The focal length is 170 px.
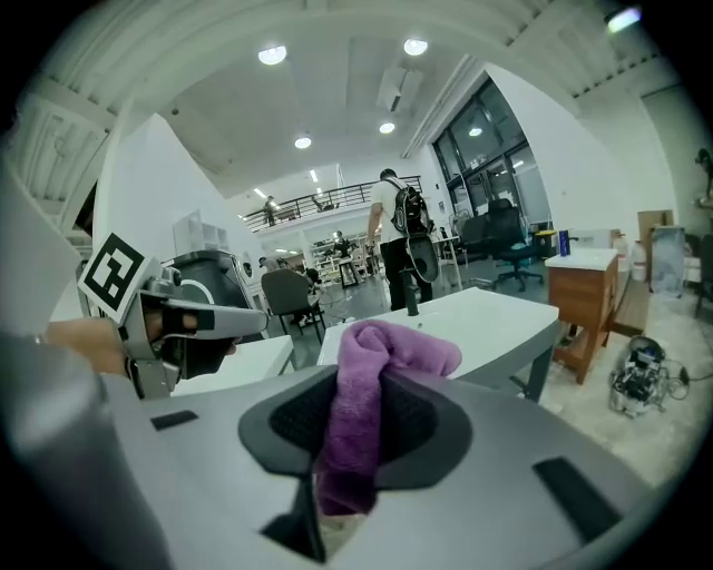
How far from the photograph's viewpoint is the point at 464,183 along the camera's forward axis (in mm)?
3473

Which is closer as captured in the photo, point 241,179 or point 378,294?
point 378,294

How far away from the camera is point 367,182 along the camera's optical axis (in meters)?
4.961

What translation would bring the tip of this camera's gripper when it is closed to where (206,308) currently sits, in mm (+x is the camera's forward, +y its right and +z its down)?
(13, -126, -29)

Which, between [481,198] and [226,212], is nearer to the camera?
[226,212]

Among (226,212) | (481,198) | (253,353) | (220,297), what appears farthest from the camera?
(481,198)

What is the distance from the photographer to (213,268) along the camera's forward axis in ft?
2.611

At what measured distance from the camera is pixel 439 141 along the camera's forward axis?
144.78 inches

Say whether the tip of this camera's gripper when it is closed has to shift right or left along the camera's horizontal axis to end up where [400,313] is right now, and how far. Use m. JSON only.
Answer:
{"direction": "right", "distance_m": 0.164}

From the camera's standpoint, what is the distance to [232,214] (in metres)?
2.617

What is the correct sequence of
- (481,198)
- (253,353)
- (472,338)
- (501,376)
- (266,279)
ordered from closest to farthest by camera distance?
1. (501,376)
2. (472,338)
3. (253,353)
4. (266,279)
5. (481,198)

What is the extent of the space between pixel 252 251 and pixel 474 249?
395.8 centimetres

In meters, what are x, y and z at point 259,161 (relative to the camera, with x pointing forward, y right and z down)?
(3.871, -2.844, -3.492)

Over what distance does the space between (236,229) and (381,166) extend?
468.5cm

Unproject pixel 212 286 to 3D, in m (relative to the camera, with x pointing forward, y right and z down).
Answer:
(0.773, -0.811, 0.028)

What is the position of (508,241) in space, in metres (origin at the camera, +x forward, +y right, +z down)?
(1.462, 1.685, -0.452)

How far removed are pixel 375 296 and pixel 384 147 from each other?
490.3cm

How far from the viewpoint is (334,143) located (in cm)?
404.5

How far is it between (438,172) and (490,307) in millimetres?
5158

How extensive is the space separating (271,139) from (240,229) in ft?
9.327

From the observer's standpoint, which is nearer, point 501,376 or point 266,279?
point 501,376

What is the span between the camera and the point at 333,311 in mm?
2408

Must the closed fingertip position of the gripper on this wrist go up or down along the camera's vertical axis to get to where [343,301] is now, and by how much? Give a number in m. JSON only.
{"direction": "down", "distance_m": 0.284}

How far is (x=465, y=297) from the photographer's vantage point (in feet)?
1.805

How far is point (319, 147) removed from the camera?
4.072m

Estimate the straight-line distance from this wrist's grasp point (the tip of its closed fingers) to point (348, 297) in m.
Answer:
2.957

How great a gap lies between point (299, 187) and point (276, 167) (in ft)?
3.052
